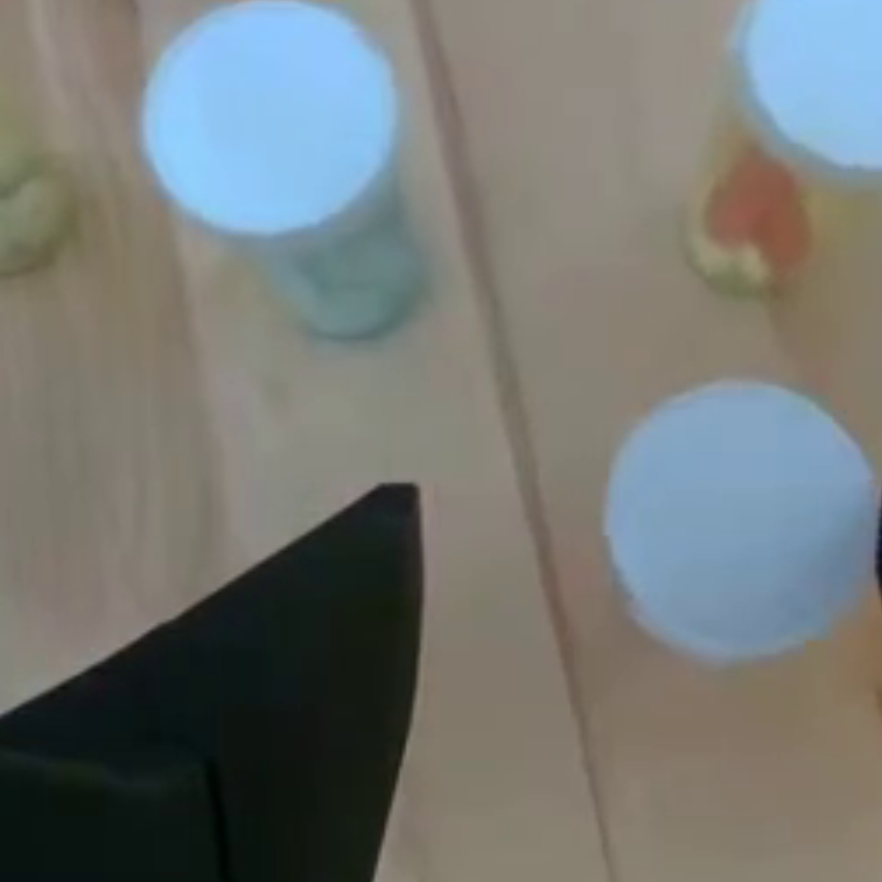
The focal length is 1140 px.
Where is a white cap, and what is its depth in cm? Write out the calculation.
Location: (743, 502)
Edge pixels: (742, 383), (742, 656)
Size in pixels = 656 - 383 = 273 px
Physical size ≈ 2.7 cm
Distance from the camera = focal length · physical size / size in pixels = 1140 · 2.7 / 273 = 11.3 cm
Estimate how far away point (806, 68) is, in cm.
12.1
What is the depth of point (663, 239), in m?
0.179
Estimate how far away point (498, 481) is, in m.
0.171
